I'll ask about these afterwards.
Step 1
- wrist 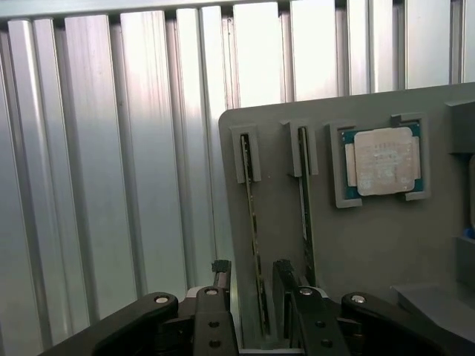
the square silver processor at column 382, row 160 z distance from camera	190 millimetres
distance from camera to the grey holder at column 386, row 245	210 millimetres
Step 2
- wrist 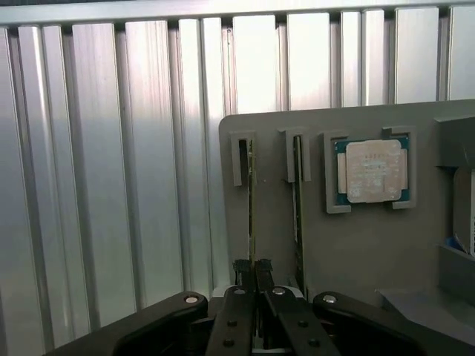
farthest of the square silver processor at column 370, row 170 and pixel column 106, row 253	Pixel column 106, row 253
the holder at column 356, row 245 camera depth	220 millimetres
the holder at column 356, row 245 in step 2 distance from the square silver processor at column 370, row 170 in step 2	59 millimetres
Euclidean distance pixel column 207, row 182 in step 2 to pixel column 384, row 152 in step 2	129 millimetres
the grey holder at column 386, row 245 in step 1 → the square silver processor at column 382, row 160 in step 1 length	65 millimetres
